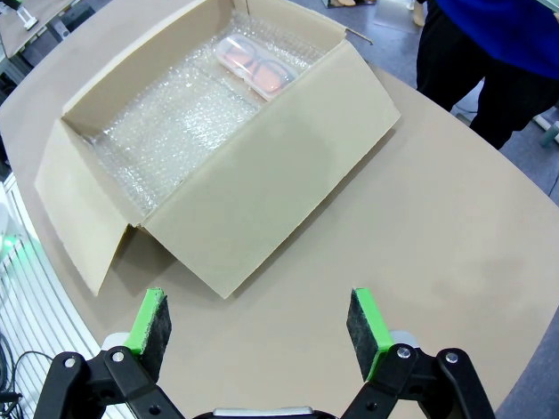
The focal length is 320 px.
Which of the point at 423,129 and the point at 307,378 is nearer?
the point at 307,378

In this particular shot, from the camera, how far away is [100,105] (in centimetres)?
43.6

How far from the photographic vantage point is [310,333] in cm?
35.3

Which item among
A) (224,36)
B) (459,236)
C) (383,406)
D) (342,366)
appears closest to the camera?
(383,406)

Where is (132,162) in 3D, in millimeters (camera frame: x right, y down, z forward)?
(-225, -73, 454)

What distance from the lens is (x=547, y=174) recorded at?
3.875 feet

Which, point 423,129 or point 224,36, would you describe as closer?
point 423,129

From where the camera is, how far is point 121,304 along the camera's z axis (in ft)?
1.282

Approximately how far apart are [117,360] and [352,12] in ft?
7.130

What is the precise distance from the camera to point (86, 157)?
0.378 meters

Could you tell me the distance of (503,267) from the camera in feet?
1.127

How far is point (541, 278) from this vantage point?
1.076 feet

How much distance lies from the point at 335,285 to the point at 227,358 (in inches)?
6.16

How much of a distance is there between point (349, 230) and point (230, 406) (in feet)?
0.850

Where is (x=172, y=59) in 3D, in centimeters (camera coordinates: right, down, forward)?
(-18.1, -25.4, 48.3)

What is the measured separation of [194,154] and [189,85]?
0.138m

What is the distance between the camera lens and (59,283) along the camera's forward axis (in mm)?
570

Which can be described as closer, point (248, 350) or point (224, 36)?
point (248, 350)

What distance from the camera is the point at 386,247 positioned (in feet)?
1.228

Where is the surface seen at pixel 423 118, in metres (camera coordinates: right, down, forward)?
(0.212, -0.135, 0.431)

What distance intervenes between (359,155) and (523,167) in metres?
1.357

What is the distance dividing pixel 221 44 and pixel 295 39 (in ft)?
0.451

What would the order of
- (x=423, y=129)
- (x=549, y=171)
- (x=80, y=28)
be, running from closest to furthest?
1. (x=423, y=129)
2. (x=80, y=28)
3. (x=549, y=171)
